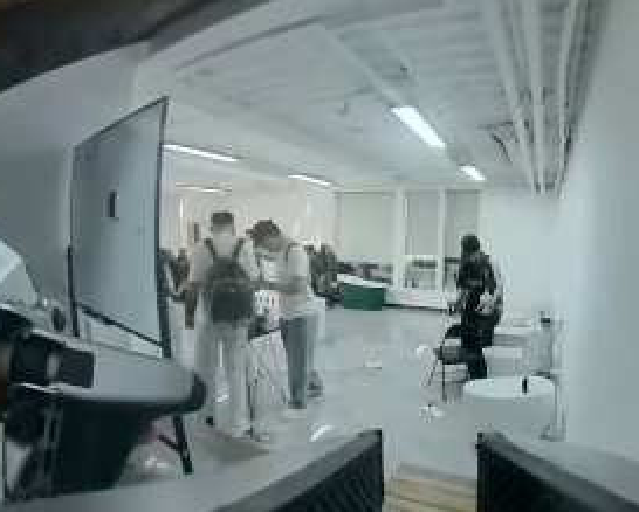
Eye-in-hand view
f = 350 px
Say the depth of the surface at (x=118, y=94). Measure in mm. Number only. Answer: 2245
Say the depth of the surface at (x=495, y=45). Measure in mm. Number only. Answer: 1426
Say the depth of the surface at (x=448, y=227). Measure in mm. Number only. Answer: 4329
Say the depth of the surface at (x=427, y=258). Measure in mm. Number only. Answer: 4486
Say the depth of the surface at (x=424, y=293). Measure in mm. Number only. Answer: 4542
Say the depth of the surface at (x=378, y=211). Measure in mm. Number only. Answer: 4615
